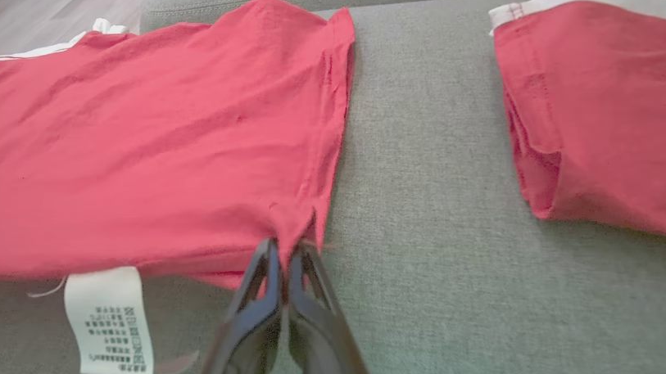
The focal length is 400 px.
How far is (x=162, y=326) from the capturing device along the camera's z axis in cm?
16.7

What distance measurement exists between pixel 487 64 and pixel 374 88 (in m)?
0.07

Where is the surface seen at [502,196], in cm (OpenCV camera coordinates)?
(7.9, 0.5, 20.2)

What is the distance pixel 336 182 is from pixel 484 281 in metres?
0.08

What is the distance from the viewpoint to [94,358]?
108 mm

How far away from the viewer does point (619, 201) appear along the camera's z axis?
165 millimetres

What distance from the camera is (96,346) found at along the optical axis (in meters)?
0.11

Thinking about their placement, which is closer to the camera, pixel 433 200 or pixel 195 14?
pixel 433 200

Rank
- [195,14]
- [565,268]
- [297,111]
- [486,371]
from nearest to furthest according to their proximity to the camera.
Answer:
[486,371] < [565,268] < [297,111] < [195,14]

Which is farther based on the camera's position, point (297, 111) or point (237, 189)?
point (297, 111)

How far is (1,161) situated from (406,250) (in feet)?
0.85

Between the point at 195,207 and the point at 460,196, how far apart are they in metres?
0.13

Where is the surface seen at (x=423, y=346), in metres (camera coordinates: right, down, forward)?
(0.035, 0.062, 0.157)

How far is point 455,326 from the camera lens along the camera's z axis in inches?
6.35

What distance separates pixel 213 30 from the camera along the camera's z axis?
333 millimetres

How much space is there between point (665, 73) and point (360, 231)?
0.15m

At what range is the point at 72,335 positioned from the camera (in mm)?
168

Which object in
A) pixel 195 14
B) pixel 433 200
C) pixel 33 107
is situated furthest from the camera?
pixel 195 14

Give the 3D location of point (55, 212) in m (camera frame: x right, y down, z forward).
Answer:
(-0.142, 0.012, 0.190)

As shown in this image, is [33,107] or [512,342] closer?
[512,342]

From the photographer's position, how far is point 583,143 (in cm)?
17.5

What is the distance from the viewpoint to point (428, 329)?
0.16 m

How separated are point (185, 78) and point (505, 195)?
0.734ft
